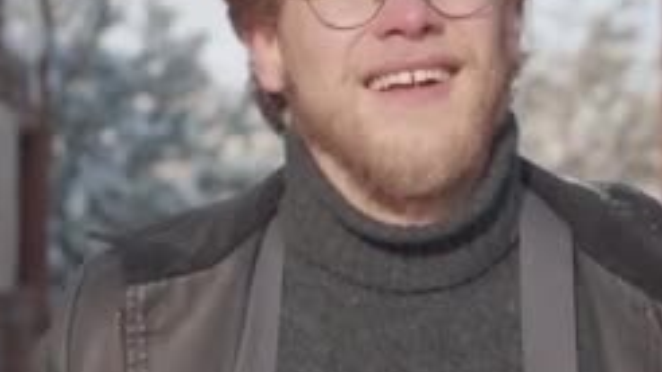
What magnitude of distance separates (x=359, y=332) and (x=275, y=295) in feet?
0.50

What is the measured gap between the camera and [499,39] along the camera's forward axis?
2.03 meters

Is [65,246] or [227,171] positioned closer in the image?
[65,246]

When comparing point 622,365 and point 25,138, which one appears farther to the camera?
point 25,138

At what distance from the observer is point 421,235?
195cm

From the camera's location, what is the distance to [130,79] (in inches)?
978

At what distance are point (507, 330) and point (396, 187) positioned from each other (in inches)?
11.6

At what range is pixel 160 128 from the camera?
82.5 feet

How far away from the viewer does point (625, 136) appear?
139ft

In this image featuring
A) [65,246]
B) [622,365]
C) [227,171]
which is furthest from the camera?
[227,171]

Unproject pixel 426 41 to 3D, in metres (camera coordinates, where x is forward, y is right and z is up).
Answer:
(1.95, 0.16, 0.24)

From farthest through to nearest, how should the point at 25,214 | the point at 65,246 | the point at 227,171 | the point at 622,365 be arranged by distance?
the point at 227,171, the point at 65,246, the point at 25,214, the point at 622,365

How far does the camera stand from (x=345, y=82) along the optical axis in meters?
1.99

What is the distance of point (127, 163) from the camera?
81.0ft

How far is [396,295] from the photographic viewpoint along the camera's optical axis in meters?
1.96

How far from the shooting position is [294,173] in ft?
6.73

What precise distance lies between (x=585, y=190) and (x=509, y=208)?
137 mm

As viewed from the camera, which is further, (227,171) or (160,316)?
(227,171)

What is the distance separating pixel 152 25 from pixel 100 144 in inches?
128

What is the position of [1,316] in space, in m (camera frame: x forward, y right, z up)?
(10.64, -2.98, -1.18)

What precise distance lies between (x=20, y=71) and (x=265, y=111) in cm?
940

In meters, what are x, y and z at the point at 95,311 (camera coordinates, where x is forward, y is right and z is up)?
(1.90, -0.38, -0.20)

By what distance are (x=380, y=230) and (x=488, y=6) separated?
1.36 ft
